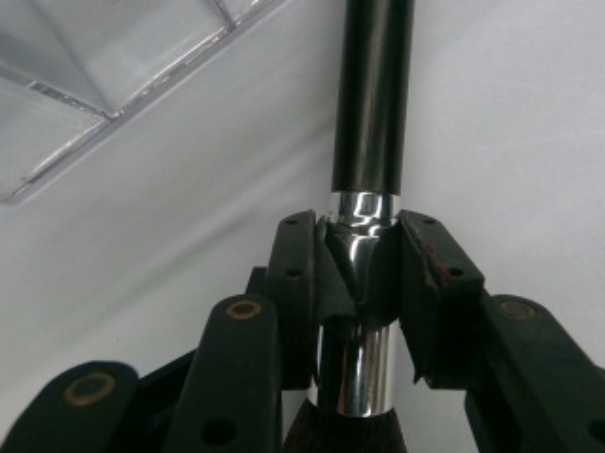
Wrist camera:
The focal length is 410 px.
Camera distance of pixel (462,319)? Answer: 6.9 centimeters from the camera.
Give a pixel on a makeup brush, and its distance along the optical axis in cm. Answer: (371,114), 7.7 centimeters
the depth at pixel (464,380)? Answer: Estimated at 7.3 centimeters.
